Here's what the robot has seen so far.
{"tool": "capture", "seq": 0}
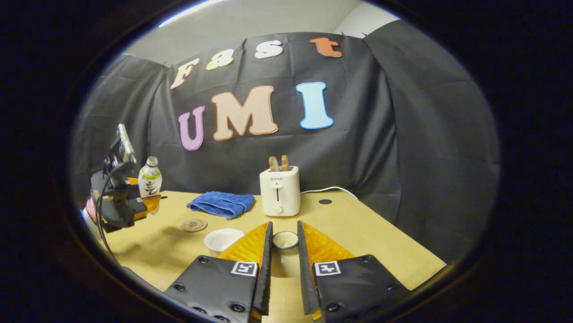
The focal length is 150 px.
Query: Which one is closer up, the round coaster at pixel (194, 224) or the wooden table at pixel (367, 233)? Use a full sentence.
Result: Of the round coaster at pixel (194, 224) and the wooden table at pixel (367, 233), the shallower in depth is the wooden table.
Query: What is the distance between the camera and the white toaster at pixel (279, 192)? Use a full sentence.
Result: From the lens, the white toaster at pixel (279, 192) is about 18.4 inches away.
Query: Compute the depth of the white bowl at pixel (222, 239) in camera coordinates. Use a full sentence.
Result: The white bowl at pixel (222, 239) has a depth from the camera of 9.8 inches.
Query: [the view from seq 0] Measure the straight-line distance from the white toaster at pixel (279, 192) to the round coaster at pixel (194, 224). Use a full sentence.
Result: The real-world distance between the white toaster at pixel (279, 192) and the round coaster at pixel (194, 224) is approximately 12.8 inches.
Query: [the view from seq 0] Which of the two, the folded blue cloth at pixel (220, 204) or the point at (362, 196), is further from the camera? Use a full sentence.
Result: Comparing the point at (362, 196) and the folded blue cloth at pixel (220, 204), the more distant object is the point at (362, 196).
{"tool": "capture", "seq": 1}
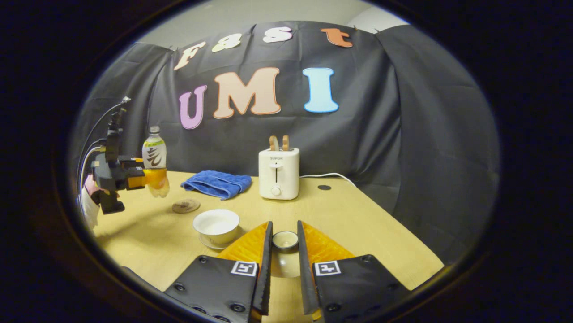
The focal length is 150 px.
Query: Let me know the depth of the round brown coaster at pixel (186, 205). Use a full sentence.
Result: The distance between the lens and the round brown coaster at pixel (186, 205) is 14.2 inches.
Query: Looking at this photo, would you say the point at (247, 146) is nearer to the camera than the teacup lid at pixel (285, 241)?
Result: no
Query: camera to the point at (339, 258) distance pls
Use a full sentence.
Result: The estimated depth of the point at (339, 258) from the camera is 3.0 inches.
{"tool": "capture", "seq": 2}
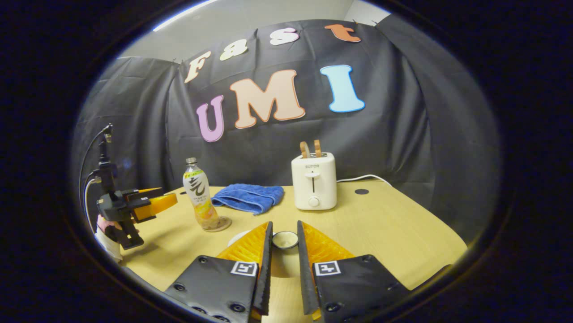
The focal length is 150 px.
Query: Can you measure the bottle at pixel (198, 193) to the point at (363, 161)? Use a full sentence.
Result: The direct distance between the bottle at pixel (198, 193) and the point at (363, 161) works out to 25.5 inches.
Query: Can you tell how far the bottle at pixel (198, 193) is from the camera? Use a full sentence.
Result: The bottle at pixel (198, 193) is at a depth of 11.8 inches.
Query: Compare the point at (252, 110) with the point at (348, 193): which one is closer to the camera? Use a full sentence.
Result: For the point at (252, 110) versus the point at (348, 193), closer to the camera is the point at (348, 193).
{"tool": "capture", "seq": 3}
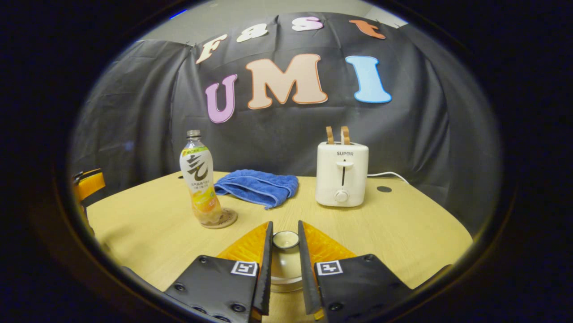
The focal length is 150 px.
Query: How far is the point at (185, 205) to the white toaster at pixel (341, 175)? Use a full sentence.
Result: The straight-line distance between the point at (185, 205) and the white toaster at pixel (341, 175) is 17.4 inches.
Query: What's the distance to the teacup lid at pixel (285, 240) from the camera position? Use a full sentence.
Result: Relative to the camera, the teacup lid at pixel (285, 240) sits at a depth of 4.9 inches.
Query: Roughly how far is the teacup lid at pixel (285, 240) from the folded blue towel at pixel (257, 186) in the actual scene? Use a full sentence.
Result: The distance of the teacup lid at pixel (285, 240) from the folded blue towel at pixel (257, 186) is about 11.9 inches.
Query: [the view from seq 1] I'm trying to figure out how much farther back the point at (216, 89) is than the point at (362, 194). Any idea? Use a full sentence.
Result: Relative to the point at (362, 194), the point at (216, 89) is further back by 8.3 inches.
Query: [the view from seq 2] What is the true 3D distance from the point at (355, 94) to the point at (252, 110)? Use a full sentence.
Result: Measured in 3D, the distance from the point at (355, 94) to the point at (252, 110) is 21.5 inches.
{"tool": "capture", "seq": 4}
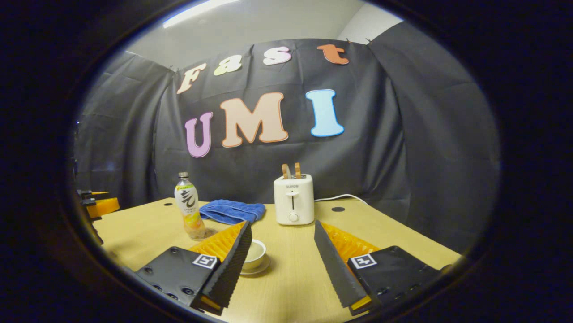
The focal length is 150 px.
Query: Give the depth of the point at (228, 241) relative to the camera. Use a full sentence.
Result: Seen from the camera, the point at (228, 241) lies at a depth of 3.9 inches.
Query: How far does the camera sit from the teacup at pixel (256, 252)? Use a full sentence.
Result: The distance between the lens and the teacup at pixel (256, 252) is 8.8 inches.
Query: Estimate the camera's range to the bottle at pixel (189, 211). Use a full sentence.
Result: The depth of the bottle at pixel (189, 211) is 12.0 inches.
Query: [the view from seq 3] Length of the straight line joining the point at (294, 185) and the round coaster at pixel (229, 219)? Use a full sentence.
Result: The distance from the point at (294, 185) to the round coaster at pixel (229, 219) is 10.0 inches.
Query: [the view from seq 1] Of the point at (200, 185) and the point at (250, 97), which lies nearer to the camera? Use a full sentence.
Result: Comparing how far the point at (200, 185) and the point at (250, 97) are from the camera, the nearer is the point at (200, 185).
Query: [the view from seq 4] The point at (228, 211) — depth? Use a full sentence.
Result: The distance between the camera and the point at (228, 211) comes out to 19.7 inches.
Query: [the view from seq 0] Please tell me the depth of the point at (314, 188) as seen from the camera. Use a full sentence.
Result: From where the picture was taken, the point at (314, 188) is about 29.2 inches away.
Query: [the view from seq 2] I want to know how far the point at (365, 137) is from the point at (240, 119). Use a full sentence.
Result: From the point at (365, 137) to the point at (240, 119) it is 25.9 inches.
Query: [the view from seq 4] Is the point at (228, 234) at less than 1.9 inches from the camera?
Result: no
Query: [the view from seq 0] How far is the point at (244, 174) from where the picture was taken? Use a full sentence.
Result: The point at (244, 174) has a depth from the camera of 32.3 inches.
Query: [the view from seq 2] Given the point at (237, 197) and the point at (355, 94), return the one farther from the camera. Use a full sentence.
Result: Given the point at (237, 197) and the point at (355, 94), the farther one from the lens is the point at (355, 94).
